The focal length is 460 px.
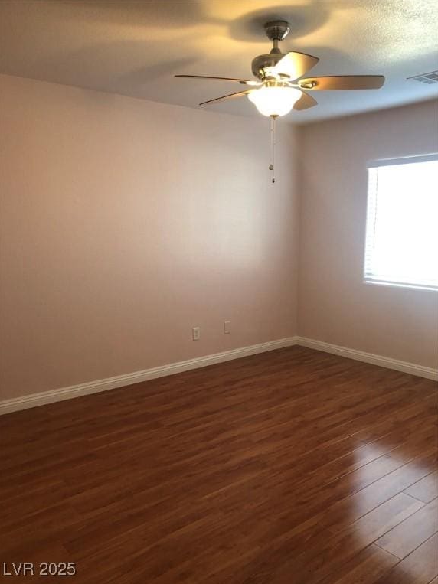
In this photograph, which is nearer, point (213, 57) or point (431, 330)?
point (213, 57)

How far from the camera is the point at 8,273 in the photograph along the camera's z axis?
3.44 metres

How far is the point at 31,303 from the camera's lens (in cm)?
357

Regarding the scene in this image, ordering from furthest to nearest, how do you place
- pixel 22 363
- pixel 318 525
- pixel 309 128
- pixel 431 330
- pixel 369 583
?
pixel 309 128 → pixel 431 330 → pixel 22 363 → pixel 318 525 → pixel 369 583

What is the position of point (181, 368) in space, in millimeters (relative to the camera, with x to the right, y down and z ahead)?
(-368, 758, 4523)

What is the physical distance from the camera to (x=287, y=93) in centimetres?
232

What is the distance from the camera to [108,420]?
3.43 m

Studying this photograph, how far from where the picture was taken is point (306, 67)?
2220 millimetres

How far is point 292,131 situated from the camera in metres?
5.17

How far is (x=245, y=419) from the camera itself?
3.46 metres

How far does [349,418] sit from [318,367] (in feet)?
4.04

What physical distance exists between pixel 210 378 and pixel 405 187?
104 inches

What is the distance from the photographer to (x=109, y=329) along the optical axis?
13.2ft

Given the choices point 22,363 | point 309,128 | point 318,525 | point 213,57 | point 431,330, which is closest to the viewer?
point 318,525

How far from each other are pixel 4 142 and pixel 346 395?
337 centimetres

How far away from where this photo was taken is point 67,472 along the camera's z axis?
273 centimetres

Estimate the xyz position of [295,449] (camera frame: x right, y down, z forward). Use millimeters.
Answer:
(505, 1036, 2999)

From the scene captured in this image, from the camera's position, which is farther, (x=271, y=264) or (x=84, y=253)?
(x=271, y=264)

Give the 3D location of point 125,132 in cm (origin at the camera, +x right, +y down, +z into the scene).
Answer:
(-80, -136, 389)

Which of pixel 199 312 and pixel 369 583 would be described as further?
pixel 199 312

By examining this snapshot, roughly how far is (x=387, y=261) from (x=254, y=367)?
172cm

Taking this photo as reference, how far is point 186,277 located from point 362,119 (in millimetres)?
2383

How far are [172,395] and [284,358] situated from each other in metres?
1.54
